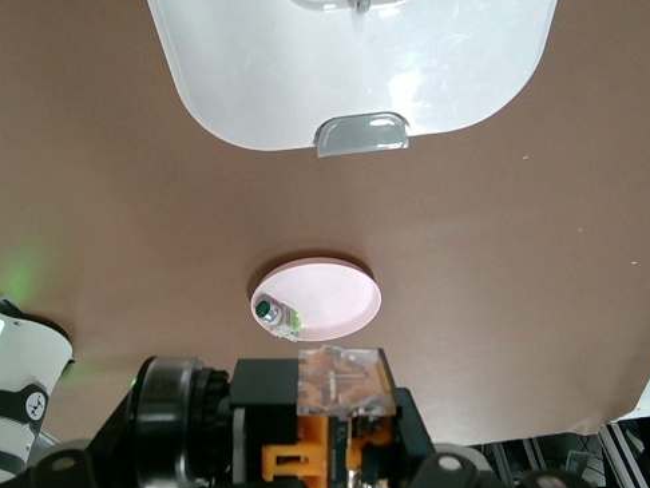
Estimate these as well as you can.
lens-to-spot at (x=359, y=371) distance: 14.7 centimeters
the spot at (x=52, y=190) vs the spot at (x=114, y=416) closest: the spot at (x=114, y=416)
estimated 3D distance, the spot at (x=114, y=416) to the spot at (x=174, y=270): 56.7 centimeters
